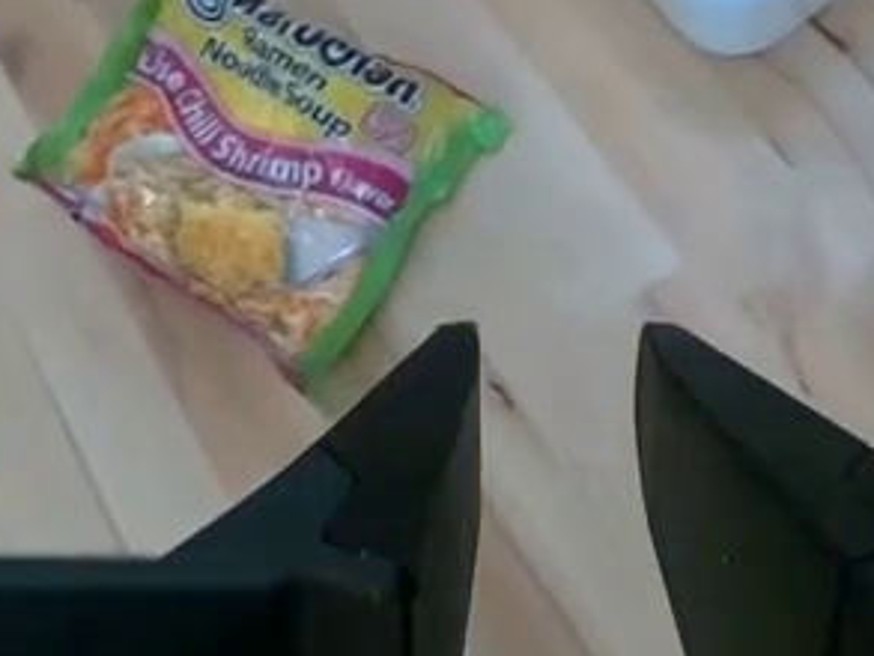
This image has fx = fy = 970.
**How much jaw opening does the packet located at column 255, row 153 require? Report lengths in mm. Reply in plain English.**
Width-wise, the packet located at column 255, row 153 comes in at 97 millimetres.

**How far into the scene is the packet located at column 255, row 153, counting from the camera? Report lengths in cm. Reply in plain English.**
The estimated depth of the packet located at column 255, row 153 from the camera is 31.7 centimetres.

